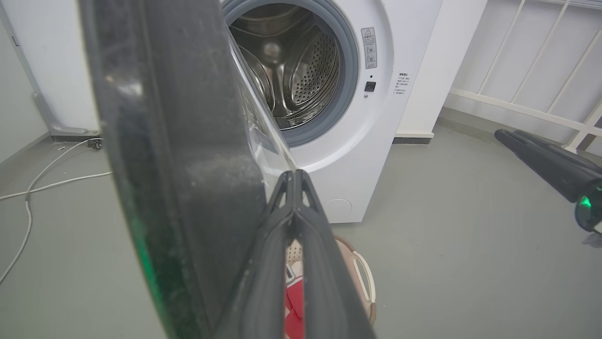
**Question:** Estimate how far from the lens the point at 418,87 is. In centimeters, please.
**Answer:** 116.9 centimeters.

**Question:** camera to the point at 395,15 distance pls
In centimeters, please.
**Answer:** 43.8 centimeters.

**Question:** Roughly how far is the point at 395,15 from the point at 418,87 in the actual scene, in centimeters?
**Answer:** 85.2 centimeters.

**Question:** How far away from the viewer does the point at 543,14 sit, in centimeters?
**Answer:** 123.2 centimeters.

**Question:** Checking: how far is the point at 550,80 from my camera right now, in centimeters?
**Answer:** 132.7 centimeters.

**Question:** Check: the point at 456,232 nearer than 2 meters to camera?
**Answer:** Yes.

